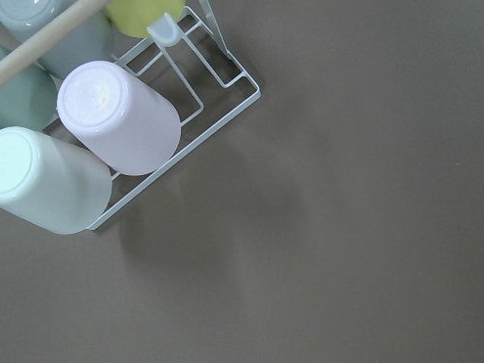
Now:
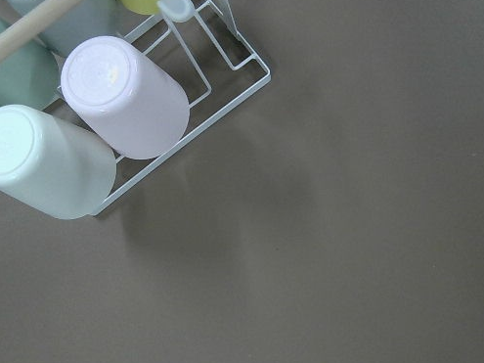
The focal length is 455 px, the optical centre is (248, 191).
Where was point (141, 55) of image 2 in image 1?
[132, 77]
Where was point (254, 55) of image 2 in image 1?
[244, 72]
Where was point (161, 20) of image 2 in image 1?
[152, 43]
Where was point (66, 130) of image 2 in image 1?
[62, 150]
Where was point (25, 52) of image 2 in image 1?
[25, 76]
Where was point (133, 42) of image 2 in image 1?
[127, 64]
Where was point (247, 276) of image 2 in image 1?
[241, 286]
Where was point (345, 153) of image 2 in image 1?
[333, 165]
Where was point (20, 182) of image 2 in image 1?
[19, 200]
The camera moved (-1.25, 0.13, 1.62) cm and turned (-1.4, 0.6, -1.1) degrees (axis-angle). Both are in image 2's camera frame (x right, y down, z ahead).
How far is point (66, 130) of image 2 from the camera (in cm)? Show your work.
Same point in image 1: (62, 150)
Lens distortion: small
With the camera's turn undone = (62, 150) rotated by (1.4, -0.6, 1.1) degrees = (57, 135)
Shift in x = 57 - 66 = -9 px, too small to triangulate
Depth ≈ 31.4 cm
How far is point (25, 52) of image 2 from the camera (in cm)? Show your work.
Same point in image 1: (25, 76)
Lens distortion: small
With the camera's turn undone = (25, 76) rotated by (1.4, -0.6, 1.1) degrees = (20, 59)
Shift in y = 59 - 52 = 7 px, too small to triangulate
Depth ≈ 35.2 cm
